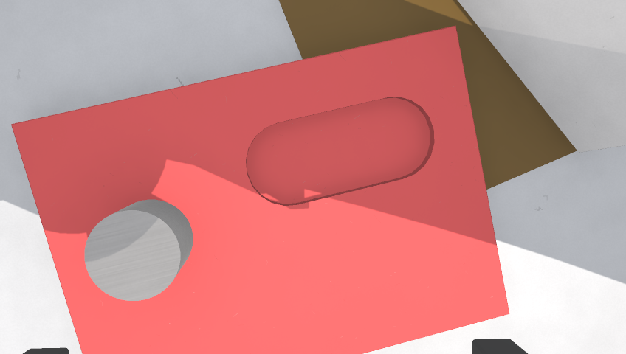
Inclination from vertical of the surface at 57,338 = 90°
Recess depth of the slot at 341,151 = 0.6 cm
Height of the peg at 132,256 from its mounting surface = 3.1 cm
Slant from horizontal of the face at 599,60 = 75°
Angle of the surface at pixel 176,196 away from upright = 90°
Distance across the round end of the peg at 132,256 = 4.0 cm
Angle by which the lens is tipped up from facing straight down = 8°
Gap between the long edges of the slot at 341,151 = 4.2 cm
